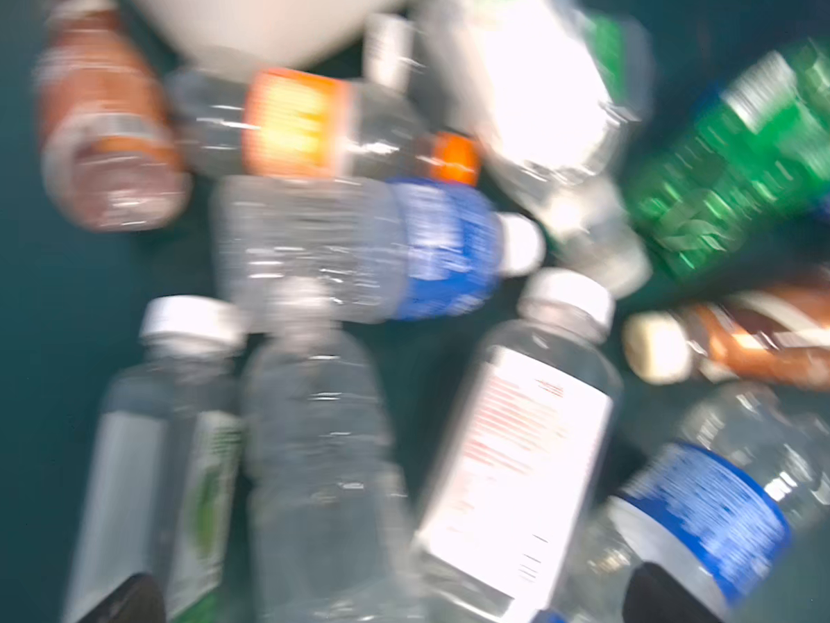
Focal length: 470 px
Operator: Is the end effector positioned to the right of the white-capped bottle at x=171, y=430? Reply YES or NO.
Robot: YES
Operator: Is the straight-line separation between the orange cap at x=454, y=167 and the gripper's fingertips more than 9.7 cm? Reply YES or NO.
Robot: YES
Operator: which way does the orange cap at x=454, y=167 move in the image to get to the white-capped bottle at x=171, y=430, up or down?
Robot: down
